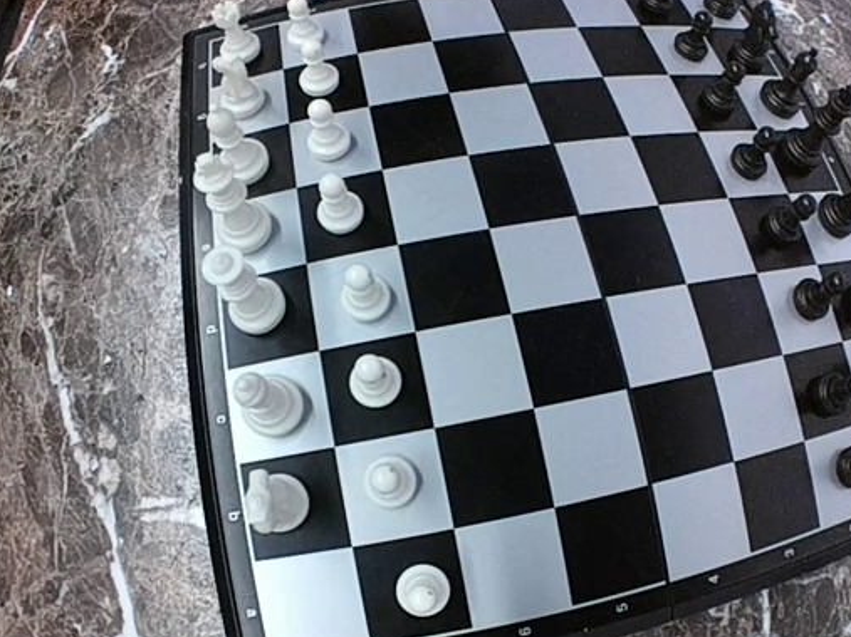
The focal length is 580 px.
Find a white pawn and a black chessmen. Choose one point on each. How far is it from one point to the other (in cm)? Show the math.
White pawn: pixel (339, 212), depth ≈ 18.4 cm
Black chessmen: pixel (783, 94), depth ≈ 18.6 cm
Offset across the image ≈ 19.5 cm
Depth offset = 18.6 - 18.4 = 0.2 cm
Distance = sqrt(offset across the image^2 + depth offset^2) = sqrt(19.5^2 + 0.2^2) = 19.5 cm
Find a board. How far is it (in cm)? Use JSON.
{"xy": [605, 351], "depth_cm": 17.9}
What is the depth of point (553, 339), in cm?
18.1
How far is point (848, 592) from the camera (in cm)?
17.1
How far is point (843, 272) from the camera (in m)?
0.179
